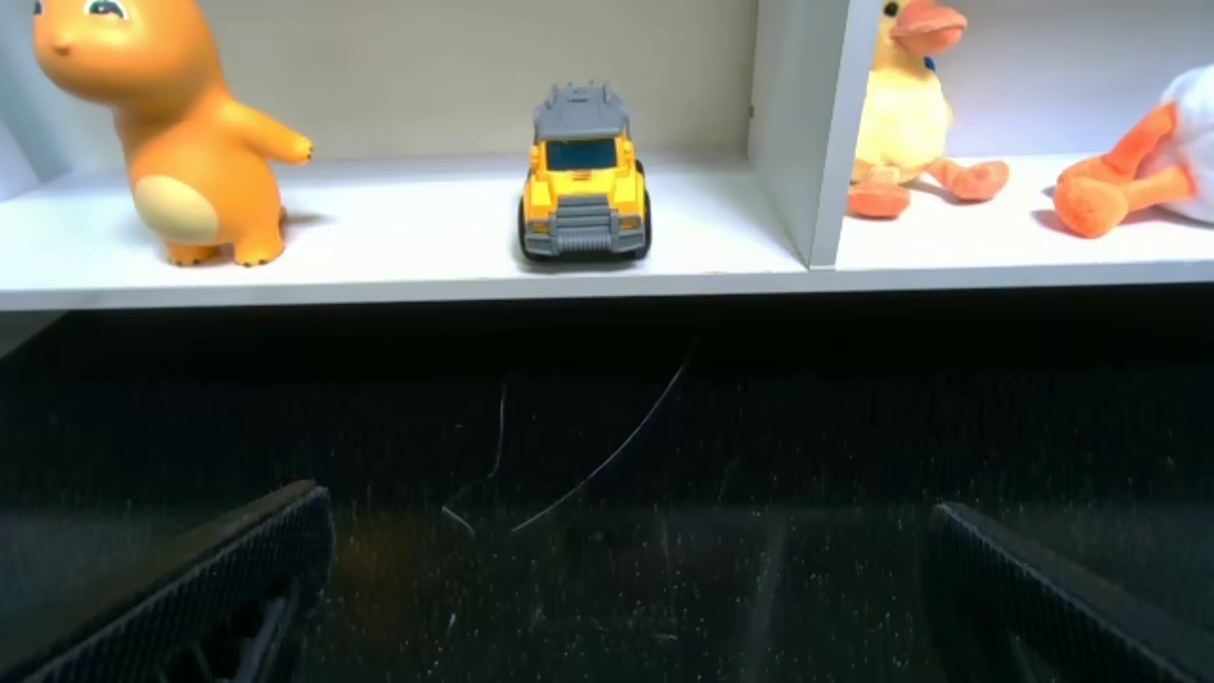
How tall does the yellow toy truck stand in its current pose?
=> Around 2.7 inches.
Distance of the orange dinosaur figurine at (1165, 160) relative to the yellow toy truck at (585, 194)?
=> Around 11.3 inches.
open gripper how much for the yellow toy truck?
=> Around 2.0 inches.
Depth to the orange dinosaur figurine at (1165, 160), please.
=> Around 11.8 inches.
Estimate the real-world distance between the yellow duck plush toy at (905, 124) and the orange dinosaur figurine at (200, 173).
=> Around 14.2 inches.
